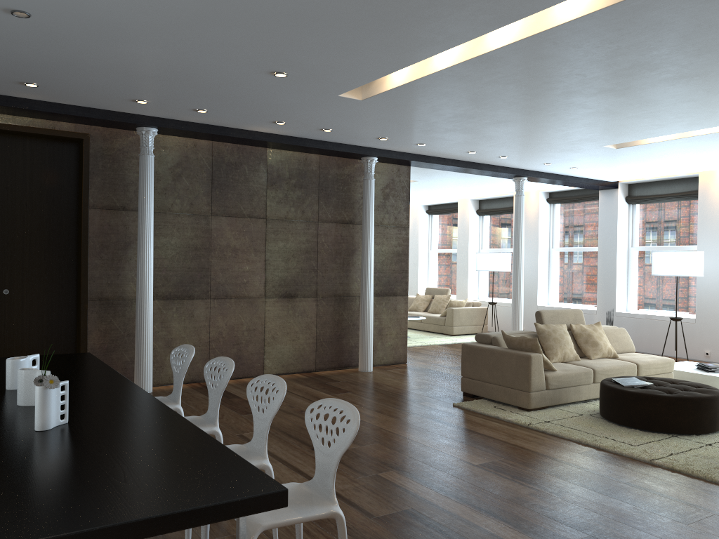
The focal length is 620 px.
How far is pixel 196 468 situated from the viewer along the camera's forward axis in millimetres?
2161

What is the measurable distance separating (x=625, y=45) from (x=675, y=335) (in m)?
7.34

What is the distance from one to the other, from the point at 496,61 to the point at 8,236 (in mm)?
5203

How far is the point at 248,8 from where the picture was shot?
3.78 m

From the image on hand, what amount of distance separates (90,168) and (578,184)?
25.5 ft

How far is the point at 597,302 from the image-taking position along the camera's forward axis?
37.8ft

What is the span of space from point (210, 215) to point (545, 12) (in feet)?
15.3

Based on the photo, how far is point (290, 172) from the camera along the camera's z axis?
8.06m

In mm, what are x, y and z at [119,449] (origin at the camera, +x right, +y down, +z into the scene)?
(-912, 683, 2362)

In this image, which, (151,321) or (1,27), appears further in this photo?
(151,321)

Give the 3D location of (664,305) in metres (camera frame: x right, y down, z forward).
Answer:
(5.28, 0.63, 10.78)

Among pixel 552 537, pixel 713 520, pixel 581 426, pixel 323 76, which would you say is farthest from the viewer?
pixel 581 426

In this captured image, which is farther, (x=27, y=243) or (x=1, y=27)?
(x=27, y=243)

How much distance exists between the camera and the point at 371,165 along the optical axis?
840 centimetres

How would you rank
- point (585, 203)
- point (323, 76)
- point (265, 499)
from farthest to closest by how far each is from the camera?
point (585, 203), point (323, 76), point (265, 499)

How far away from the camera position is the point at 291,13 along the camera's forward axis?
152 inches

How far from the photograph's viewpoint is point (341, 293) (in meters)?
8.52

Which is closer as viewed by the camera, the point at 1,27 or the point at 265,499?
the point at 265,499

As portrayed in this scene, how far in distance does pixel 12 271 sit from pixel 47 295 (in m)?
0.42

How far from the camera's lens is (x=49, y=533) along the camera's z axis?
163 centimetres

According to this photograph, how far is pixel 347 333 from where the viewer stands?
8586 millimetres

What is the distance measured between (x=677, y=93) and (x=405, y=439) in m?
3.82

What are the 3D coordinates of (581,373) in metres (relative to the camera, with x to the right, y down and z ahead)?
(2.33, 1.10, 6.55)
